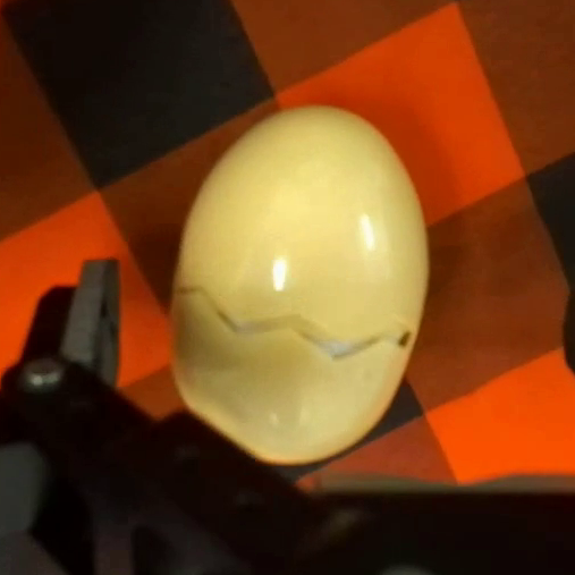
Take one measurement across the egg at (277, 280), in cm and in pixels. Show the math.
Actual span ≈ 4.5 cm
Edges: (177, 265), (423, 304)
Apparent span = sqrt((423 - 177)^2 + (304 - 265)^2) = 249 px
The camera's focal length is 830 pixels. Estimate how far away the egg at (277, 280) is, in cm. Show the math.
Depth = focal length * actual span / apparent span = 830 * 4.5 / 249 = 15.0 cm
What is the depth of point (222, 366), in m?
0.146
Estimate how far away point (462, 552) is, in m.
0.086
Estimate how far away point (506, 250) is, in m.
0.178
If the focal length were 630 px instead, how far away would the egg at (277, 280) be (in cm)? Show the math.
Depth = focal length * actual span / apparent span = 630 * 4.5 / 249 = 11.4 cm
